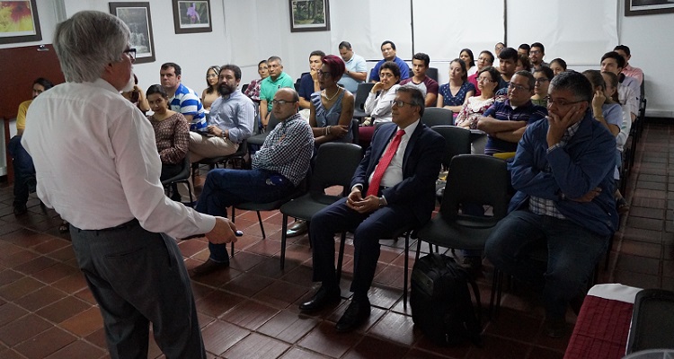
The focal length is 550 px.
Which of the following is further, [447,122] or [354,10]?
[354,10]

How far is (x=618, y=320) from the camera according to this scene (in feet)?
3.99

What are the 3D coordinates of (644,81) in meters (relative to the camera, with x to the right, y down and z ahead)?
(4.13, -1.32, 7.44)

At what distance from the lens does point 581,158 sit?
105 inches

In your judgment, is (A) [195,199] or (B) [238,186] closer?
(B) [238,186]

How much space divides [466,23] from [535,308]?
19.9 feet

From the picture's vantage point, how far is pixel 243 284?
3.43 metres

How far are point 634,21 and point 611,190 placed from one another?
5.54 metres

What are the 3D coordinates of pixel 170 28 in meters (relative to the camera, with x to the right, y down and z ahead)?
(-2.34, -2.12, 7.78)

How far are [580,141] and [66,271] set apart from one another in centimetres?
333

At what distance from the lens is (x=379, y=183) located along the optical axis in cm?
323

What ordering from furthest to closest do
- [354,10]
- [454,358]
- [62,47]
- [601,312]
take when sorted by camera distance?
[354,10] → [454,358] → [62,47] → [601,312]

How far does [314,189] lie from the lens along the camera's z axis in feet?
11.8

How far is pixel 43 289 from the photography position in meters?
3.55

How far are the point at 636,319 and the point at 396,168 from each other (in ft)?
7.25

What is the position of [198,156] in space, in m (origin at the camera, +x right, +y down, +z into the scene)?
(-1.25, -0.21, 5.01)

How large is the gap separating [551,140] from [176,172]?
9.40 ft

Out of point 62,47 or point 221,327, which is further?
point 221,327

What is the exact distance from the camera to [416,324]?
281 cm

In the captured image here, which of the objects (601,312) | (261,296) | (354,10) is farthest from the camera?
(354,10)

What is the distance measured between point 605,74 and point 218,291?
3402mm

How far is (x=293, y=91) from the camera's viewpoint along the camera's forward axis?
3.66 m

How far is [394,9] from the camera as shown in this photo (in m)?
8.73
